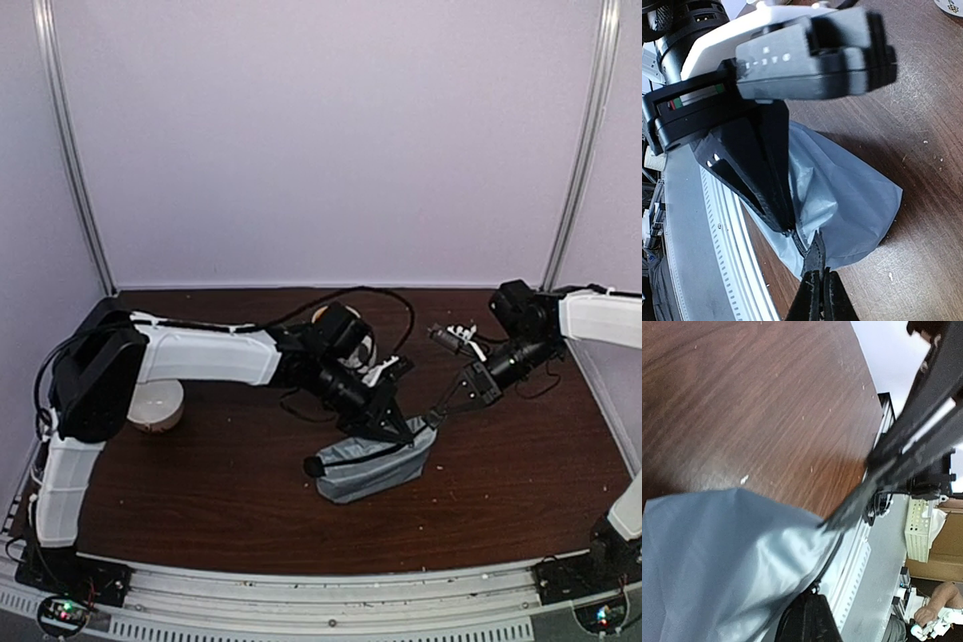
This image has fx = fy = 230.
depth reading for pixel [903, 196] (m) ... 0.183
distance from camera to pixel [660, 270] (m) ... 0.796
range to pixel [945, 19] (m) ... 0.169
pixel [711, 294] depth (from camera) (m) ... 0.402
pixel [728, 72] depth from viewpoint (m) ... 0.110
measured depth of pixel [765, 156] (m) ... 0.127
